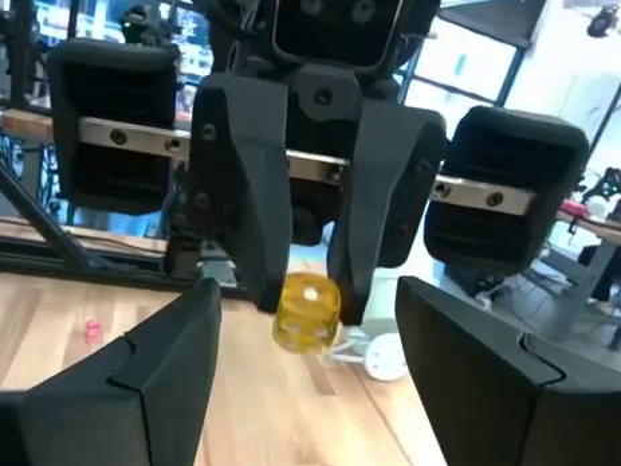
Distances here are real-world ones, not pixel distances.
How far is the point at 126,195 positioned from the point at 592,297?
385.6 centimetres

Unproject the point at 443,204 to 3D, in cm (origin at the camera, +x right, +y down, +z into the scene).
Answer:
(5.3, -1.1, 18.0)

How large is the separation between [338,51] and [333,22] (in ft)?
0.034

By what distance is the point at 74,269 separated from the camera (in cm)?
57.5

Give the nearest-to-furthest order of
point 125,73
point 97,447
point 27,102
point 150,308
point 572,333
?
point 97,447 → point 125,73 → point 150,308 → point 27,102 → point 572,333

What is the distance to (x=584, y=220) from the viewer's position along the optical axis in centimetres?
319.3

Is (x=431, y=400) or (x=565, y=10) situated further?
(x=565, y=10)

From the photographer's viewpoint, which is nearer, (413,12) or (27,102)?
(413,12)

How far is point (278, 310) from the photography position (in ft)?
0.308

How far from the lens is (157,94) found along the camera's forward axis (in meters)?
0.151

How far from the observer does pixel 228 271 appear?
26.83 inches

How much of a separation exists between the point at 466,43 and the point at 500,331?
5.077 metres

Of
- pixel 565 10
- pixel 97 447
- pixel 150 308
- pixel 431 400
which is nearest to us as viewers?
pixel 97 447

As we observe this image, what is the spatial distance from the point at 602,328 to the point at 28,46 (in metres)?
3.937

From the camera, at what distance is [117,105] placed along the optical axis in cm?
15.2

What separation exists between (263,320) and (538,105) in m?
4.637

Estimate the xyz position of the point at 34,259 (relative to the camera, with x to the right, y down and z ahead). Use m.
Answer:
(-0.374, 0.036, 0.562)

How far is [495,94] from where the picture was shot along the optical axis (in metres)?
4.616

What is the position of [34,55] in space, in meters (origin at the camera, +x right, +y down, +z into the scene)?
(-1.016, -0.651, 1.515)

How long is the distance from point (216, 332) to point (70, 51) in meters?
0.104

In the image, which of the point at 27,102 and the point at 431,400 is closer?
the point at 431,400

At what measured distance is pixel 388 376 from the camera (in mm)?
577

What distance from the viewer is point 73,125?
146mm
